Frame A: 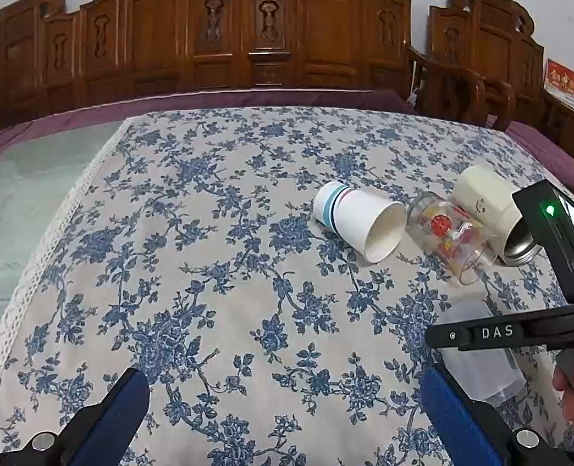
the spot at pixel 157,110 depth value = 107.6 cm
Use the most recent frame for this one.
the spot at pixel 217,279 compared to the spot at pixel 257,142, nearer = The spot at pixel 217,279
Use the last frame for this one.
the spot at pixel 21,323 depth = 26.2 cm
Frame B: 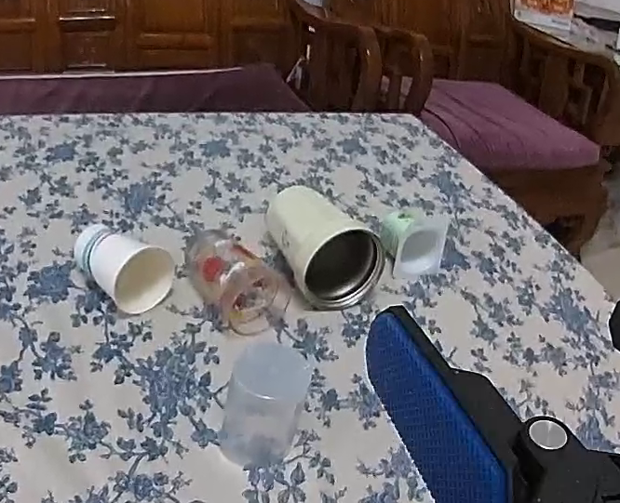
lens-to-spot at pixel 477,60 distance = 180.6 cm
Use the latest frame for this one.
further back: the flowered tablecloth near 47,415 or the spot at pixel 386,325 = The flowered tablecloth near 47,415
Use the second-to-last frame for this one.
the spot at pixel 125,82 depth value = 121.3 cm
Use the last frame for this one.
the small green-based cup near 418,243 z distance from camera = 64.1 cm
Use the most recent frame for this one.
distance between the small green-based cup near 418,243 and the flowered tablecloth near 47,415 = 42.1 cm
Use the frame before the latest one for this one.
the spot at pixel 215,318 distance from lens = 28.8 cm
